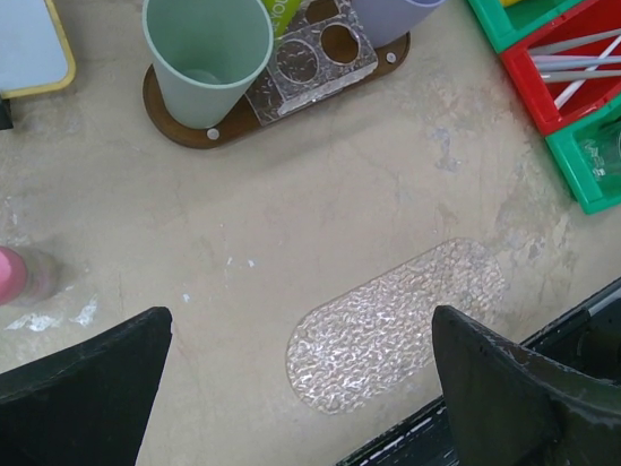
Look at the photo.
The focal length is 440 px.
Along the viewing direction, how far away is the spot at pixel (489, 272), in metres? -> The spot at pixel (489, 272) sits about 0.542 metres away.
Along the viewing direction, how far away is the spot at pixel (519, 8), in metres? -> The spot at pixel (519, 8) sits about 0.590 metres away.
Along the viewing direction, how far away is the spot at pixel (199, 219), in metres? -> The spot at pixel (199, 219) sits about 0.440 metres away.
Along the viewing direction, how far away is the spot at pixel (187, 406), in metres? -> The spot at pixel (187, 406) sits about 0.419 metres away.
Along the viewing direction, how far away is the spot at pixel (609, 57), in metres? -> The spot at pixel (609, 57) sits about 0.551 metres away.
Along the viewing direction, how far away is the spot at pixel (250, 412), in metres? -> The spot at pixel (250, 412) sits about 0.436 metres away.
